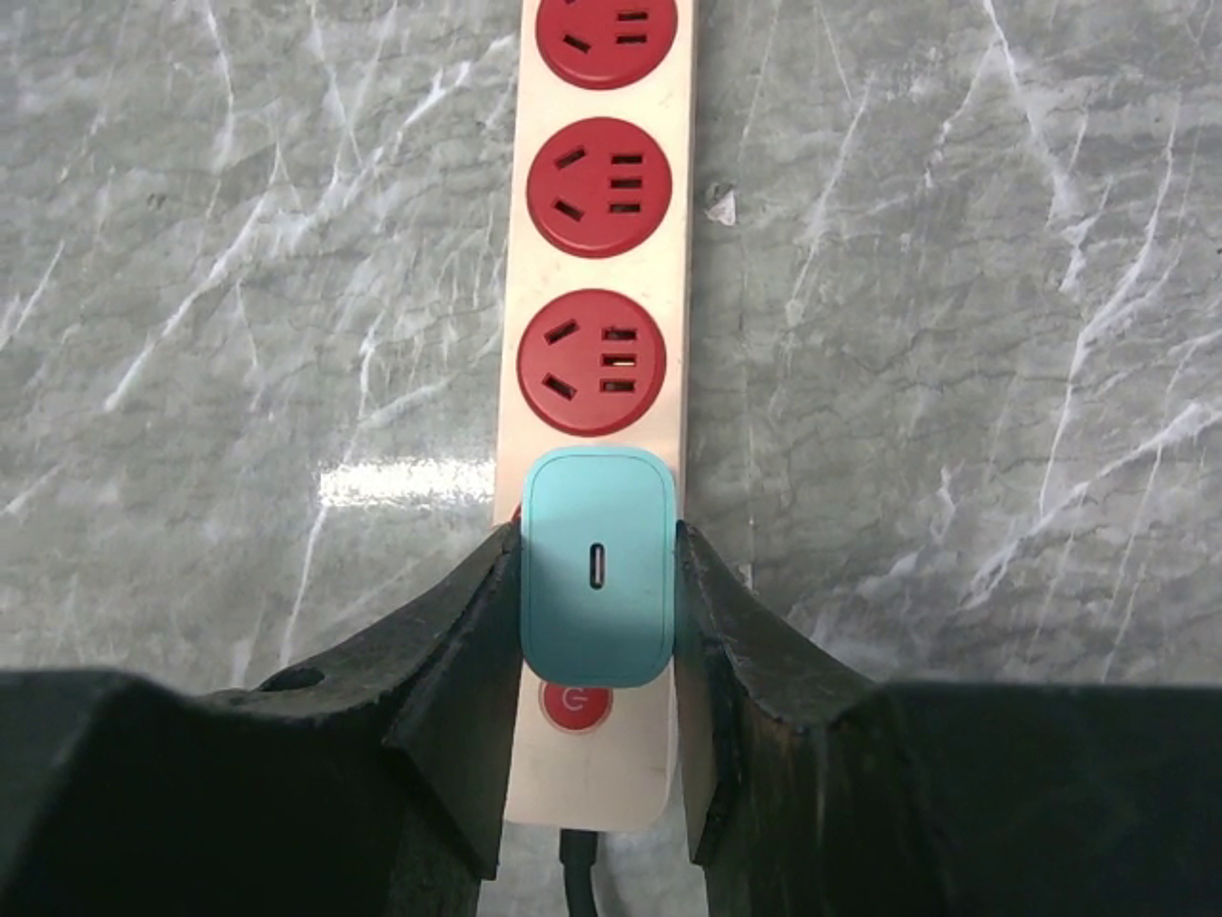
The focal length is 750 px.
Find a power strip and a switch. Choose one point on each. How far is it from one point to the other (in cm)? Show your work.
Power strip: pixel (602, 113), depth ≈ 18.9 cm
Switch: pixel (575, 705), depth ≈ 17.5 cm
Difference in the image plane ≈ 14.5 cm
Depth difference = 18.9 - 17.5 = 1.4 cm
Total distance = sqrt(difference in the image plane^2 + depth difference^2) = sqrt(14.5^2 + 1.4^2) = 14.6 cm
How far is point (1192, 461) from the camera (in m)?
0.20
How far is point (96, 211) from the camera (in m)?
0.23
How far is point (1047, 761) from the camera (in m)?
0.03
